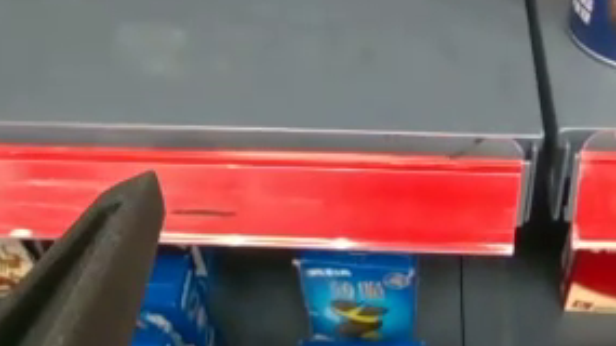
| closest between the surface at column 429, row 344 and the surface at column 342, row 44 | the surface at column 342, row 44 |
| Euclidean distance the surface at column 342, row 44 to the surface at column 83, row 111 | 11.2 centimeters |
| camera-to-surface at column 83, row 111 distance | 30.1 centimeters |
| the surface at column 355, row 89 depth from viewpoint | 29.3 centimeters |
